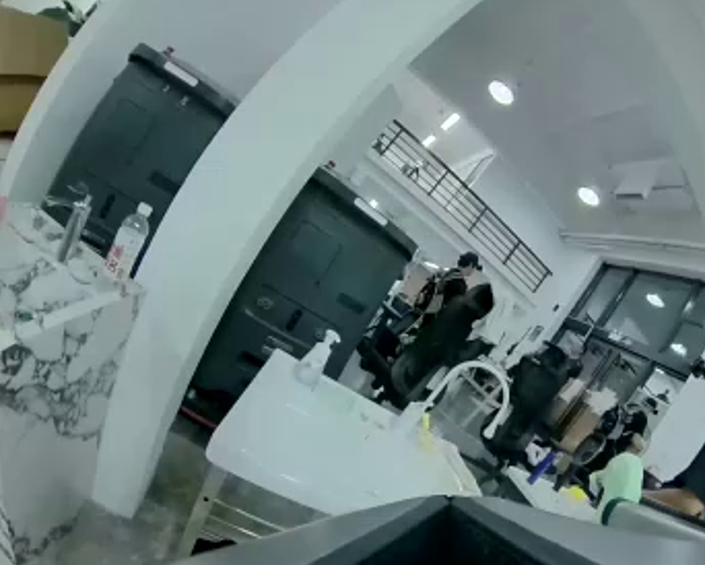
Distance of pixel <582, 163> from the lens? (in centimetres) Number only. 481
From this vantage point, how far off is pixel <530, 182>? (in centimetres) Number only. 604
what depth is pixel <448, 318> at
(in centimetres) Number only. 150
the camera and pixel <561, 337> more than 1200 centimeters apart? Reply YES or NO. NO
